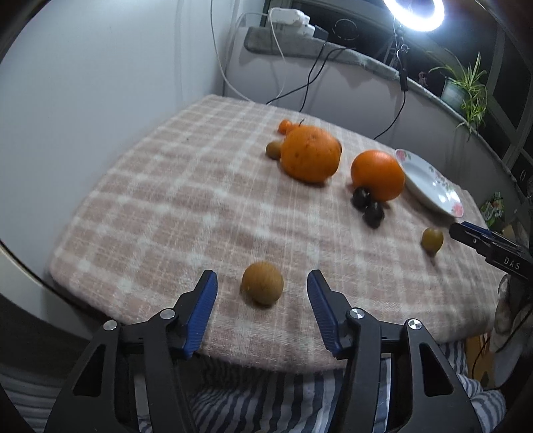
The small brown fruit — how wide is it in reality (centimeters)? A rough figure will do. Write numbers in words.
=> three centimetres
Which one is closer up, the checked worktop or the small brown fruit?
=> the small brown fruit
